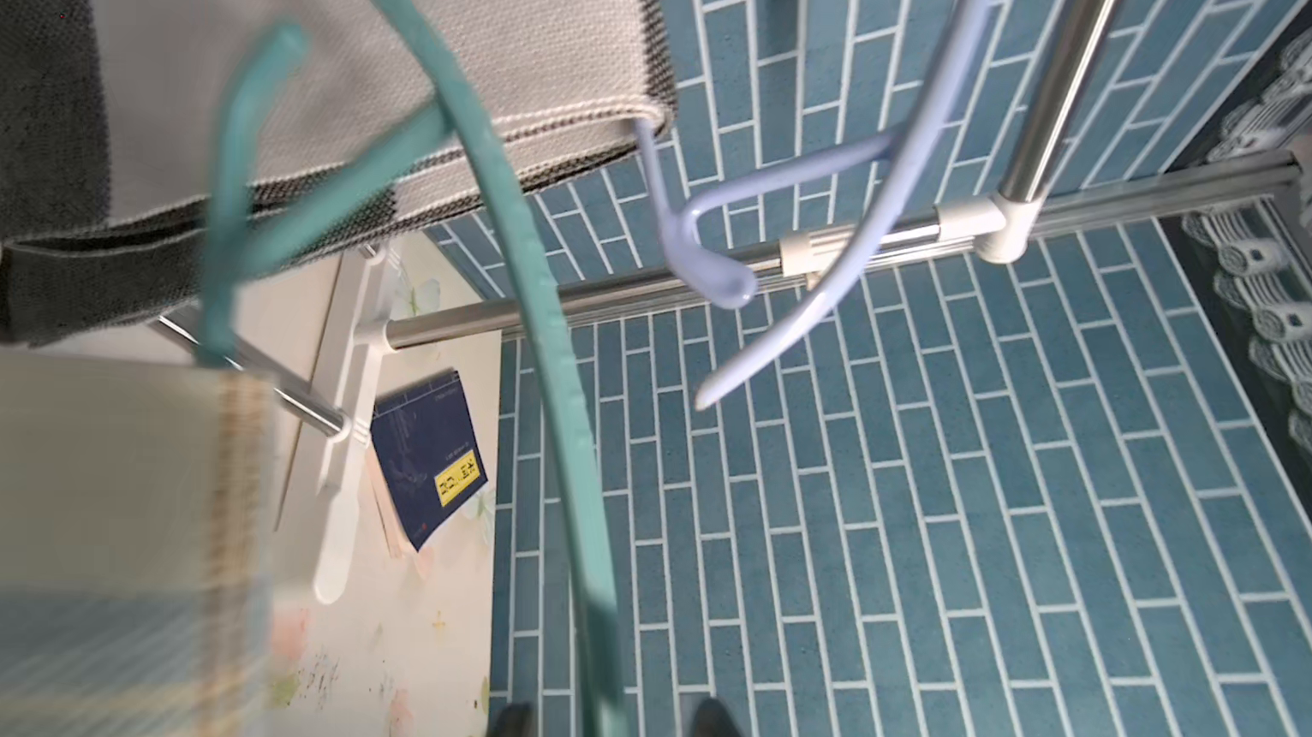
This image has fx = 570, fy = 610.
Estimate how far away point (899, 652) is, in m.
0.584
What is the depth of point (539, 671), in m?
0.691
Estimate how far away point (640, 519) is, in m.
0.717
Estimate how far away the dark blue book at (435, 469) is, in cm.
57.4
